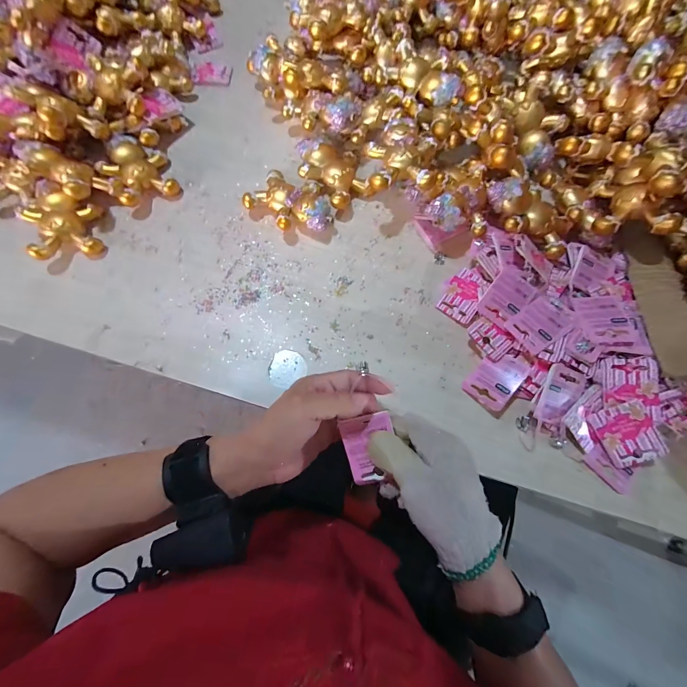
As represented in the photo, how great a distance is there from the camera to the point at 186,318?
0.390 meters

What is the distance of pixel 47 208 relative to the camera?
1.352ft

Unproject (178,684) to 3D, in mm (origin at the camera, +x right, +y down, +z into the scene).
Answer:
(-93, 191, 181)

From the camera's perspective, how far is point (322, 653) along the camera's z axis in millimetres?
207

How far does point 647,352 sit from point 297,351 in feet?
1.220

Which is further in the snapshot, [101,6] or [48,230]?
[101,6]

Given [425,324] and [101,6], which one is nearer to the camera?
[425,324]

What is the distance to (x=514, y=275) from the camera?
365 millimetres

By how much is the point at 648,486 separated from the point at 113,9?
943 millimetres

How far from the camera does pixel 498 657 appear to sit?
0.239 m

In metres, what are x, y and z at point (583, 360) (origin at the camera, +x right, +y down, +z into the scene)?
(0.256, 0.018, 0.345)

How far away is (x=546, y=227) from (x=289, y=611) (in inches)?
17.85

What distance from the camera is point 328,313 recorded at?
1.286ft

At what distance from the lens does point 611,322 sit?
34.4cm

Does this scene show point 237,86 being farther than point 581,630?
No

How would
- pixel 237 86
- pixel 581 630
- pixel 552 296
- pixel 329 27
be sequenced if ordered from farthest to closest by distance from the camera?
pixel 581 630
pixel 237 86
pixel 329 27
pixel 552 296

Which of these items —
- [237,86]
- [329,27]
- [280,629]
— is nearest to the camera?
[280,629]

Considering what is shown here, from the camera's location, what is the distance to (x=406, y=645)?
0.754ft

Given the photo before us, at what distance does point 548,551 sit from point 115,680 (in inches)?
61.58

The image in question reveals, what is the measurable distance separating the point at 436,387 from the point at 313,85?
0.430 metres

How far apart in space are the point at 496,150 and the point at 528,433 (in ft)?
1.037

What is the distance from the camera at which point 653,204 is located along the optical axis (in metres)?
0.355

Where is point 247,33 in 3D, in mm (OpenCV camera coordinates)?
(-167, -540, 565)
